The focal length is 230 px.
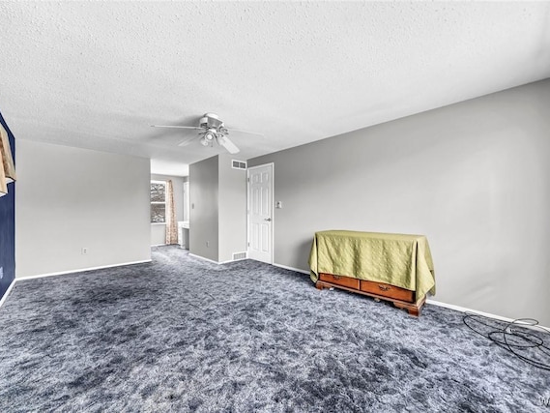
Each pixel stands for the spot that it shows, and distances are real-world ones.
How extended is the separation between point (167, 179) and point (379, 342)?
303 inches

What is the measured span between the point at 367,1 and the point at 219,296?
3268mm

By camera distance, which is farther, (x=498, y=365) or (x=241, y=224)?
(x=241, y=224)

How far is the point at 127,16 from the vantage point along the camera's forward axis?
4.98ft

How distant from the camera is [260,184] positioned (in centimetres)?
517

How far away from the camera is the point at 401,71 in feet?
6.57

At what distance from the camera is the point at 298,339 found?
82.3 inches

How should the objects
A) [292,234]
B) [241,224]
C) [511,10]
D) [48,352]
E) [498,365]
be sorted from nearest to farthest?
[511,10] < [498,365] < [48,352] < [292,234] < [241,224]

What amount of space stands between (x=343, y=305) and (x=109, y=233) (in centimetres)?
473

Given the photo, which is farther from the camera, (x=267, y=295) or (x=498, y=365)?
(x=267, y=295)

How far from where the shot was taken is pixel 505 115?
2.26 metres

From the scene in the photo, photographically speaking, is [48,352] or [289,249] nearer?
[48,352]

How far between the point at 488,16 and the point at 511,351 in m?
2.50

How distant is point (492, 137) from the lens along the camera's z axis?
2.33 m

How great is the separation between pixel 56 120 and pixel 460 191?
201 inches

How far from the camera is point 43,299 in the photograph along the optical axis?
10.4 ft

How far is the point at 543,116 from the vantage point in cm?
206

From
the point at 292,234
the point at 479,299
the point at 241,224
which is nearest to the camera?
the point at 479,299

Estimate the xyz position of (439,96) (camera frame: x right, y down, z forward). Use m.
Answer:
(1.77, -1.18, 2.42)

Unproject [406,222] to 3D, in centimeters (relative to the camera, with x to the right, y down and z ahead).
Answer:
(172, 22, 295)

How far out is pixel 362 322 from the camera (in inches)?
93.4

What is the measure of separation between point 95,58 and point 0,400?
2.40m

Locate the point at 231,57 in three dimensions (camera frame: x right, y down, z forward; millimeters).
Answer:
(-335, -1176, 1871)
